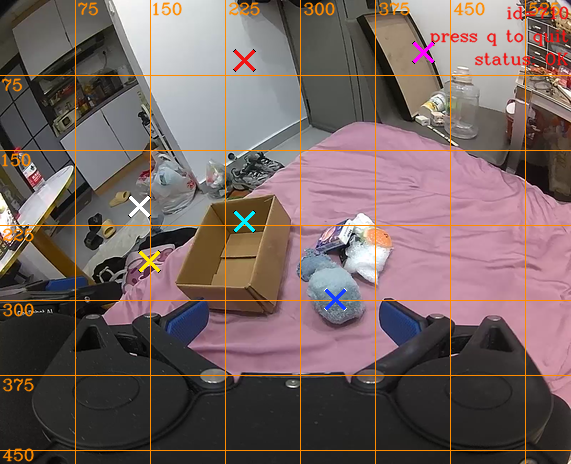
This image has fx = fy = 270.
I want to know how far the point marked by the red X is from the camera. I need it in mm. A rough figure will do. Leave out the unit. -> 1298
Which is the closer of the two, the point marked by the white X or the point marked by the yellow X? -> point marked by the yellow X
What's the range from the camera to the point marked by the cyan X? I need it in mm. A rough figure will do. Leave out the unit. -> 562
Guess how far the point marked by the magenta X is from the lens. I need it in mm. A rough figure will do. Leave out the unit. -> 817
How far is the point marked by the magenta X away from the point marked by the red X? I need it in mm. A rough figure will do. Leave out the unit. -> 991
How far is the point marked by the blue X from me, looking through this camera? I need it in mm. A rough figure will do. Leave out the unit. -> 356
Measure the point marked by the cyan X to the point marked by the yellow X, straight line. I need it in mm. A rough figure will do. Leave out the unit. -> 841
